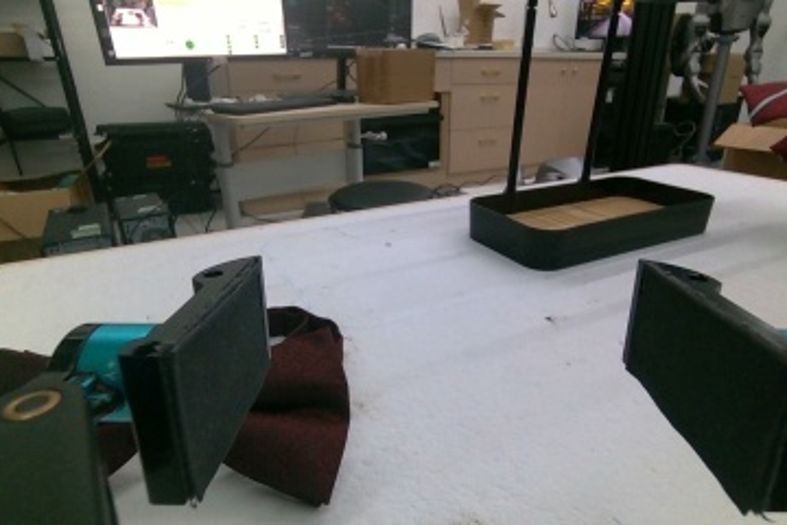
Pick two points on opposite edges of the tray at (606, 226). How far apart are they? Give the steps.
True size ≈ 20.0 cm
Edges: (473, 239), (711, 203)
Size in pixels = √((711 - 473)² + (239 - 203)²) = 241 px
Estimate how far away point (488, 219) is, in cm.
36.4
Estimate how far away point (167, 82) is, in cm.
259.9
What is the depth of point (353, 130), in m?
2.036
